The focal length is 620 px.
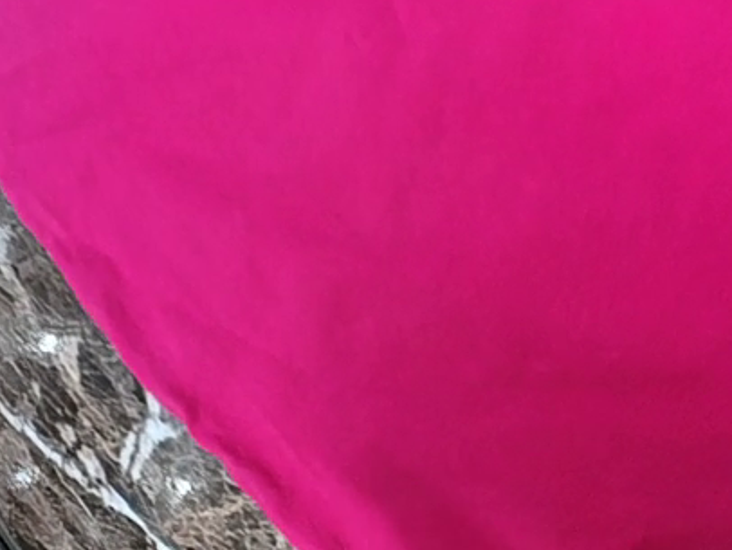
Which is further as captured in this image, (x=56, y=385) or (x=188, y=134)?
(x=56, y=385)

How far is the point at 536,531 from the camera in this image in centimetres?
10.2

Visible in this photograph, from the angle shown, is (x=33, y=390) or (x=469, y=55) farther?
(x=33, y=390)

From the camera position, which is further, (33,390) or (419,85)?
(33,390)

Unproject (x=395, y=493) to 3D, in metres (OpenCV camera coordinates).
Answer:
(0.006, 0.042, 0.115)

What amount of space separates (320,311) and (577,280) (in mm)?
49

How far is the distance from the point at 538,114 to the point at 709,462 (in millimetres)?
62

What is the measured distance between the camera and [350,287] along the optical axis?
113mm

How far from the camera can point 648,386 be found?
8.8 centimetres

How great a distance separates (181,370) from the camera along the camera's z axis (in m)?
0.141

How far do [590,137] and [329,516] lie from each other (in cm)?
9.1

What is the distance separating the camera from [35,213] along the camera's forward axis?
167mm

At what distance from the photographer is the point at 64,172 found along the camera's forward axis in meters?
0.155

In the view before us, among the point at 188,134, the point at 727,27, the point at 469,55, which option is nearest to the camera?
the point at 727,27

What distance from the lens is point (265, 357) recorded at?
126mm

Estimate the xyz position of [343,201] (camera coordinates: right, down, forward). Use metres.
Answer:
(-0.004, -0.013, 0.111)

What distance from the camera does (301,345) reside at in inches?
4.76

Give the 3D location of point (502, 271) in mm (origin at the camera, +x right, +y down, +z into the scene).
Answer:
(22, -1, 98)

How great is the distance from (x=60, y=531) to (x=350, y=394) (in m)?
0.154

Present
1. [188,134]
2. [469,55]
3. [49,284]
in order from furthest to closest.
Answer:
[49,284] > [188,134] > [469,55]

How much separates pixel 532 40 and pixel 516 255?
1.35 inches

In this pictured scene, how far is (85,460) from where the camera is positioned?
17.6 cm

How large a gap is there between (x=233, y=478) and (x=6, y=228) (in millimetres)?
116
